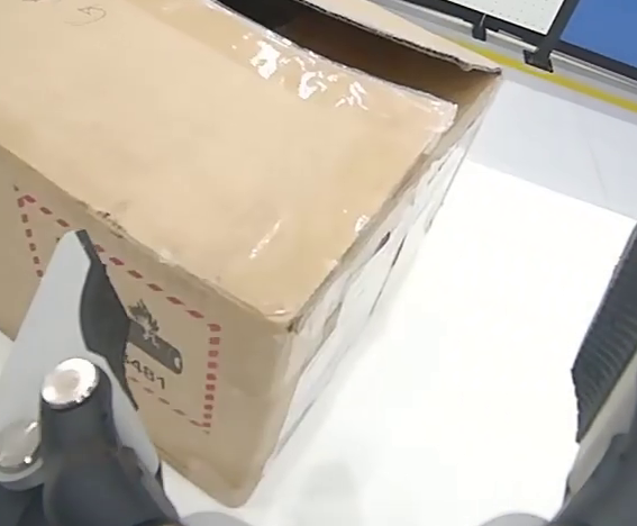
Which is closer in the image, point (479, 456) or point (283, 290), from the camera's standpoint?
point (283, 290)

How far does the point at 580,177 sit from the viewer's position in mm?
1737

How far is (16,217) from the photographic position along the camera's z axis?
223mm

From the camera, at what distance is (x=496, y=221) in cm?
47.0

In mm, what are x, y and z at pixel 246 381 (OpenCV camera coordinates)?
(-25, 43, 205)

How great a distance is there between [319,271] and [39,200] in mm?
102

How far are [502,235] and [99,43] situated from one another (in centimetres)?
34.7

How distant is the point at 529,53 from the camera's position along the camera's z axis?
2.289 metres

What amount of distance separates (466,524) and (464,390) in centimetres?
7.7

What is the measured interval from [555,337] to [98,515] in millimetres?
387

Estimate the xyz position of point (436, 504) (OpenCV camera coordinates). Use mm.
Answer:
(64, 134, 316)

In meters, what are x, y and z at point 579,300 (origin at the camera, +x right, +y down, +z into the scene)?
(0.209, 0.038, 0.433)

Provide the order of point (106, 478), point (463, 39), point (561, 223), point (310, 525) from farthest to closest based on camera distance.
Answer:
point (463, 39) > point (561, 223) > point (310, 525) > point (106, 478)

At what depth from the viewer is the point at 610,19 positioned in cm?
217.6

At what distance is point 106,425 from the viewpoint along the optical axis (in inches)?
3.36

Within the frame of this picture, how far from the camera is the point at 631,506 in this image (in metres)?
0.065

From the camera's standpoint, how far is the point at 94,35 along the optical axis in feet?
0.751

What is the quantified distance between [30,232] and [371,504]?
0.703 ft

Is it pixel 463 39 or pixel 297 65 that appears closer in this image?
pixel 297 65

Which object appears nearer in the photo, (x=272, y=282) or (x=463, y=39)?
(x=272, y=282)

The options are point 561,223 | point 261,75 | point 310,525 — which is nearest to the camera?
point 261,75

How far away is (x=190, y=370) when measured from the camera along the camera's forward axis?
222 millimetres

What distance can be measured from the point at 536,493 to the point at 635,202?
1.689 metres
